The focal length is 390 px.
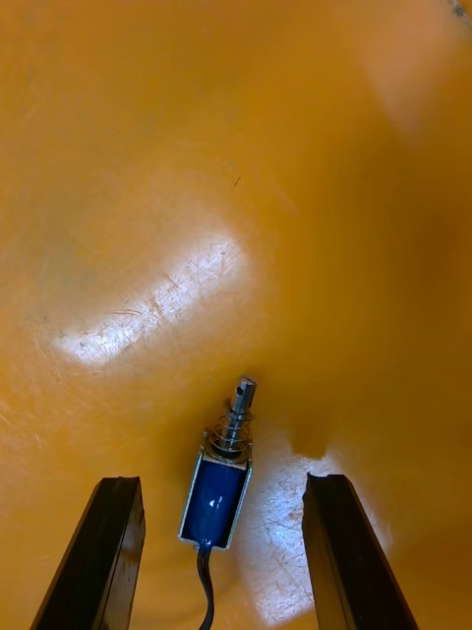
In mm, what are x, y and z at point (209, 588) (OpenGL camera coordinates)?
(-5, -89, -120)

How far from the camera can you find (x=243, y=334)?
11.2 cm

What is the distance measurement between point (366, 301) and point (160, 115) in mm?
75

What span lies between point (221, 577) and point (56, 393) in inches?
3.23

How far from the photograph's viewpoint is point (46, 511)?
12.9 centimetres

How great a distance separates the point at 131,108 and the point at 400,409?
0.371 feet

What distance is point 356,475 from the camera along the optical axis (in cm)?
11.6

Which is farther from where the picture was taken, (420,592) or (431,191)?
(420,592)

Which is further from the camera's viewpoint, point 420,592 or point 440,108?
point 420,592

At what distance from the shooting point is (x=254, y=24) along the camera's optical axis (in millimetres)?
97

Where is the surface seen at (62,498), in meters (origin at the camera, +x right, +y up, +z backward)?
(-0.055, -0.064, -0.128)

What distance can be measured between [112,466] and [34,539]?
0.04m

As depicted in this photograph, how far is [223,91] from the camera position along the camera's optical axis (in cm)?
10.1

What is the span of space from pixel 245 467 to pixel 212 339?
3.7cm

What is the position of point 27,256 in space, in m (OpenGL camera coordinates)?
(-0.059, 0.015, -0.114)

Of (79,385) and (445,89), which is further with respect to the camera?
(79,385)

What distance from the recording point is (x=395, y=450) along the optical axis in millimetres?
114

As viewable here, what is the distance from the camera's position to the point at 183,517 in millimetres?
112

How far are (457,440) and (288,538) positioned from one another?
0.06 m

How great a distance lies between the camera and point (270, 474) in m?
0.12

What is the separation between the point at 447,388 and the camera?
0.11 meters
